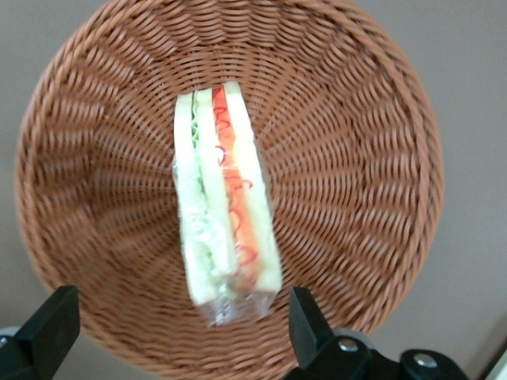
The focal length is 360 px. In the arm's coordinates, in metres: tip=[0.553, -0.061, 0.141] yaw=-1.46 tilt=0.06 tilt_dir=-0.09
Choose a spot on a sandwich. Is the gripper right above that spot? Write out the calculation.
Sandwich: pixel (222, 202)
Spot straight below the gripper: (189, 274)
Gap right in the picture ≈ 0.018 m
Gap up in the picture ≈ 0.035 m
Picture right, in the arm's axes = (cos(yaw), sin(yaw)) = (cos(-1.46), sin(-1.46)) = (0.111, -0.994)
Picture up, in the arm's axes = (-sin(yaw), cos(yaw)) = (0.994, 0.111)
Move = gap right × picture right + gap up × picture up = 0.018 × (0.111, -0.994) + 0.035 × (0.994, 0.111) = (0.037, -0.014) m
Goal = tip + move = (0.553, -0.061) + (0.037, -0.014) = (0.590, -0.075) m
Distance to move = √(0.037² + (-0.014)²) = 0.040 m
Lined up (within 0.02 m)? 0.040 ≥ 0.02, so no
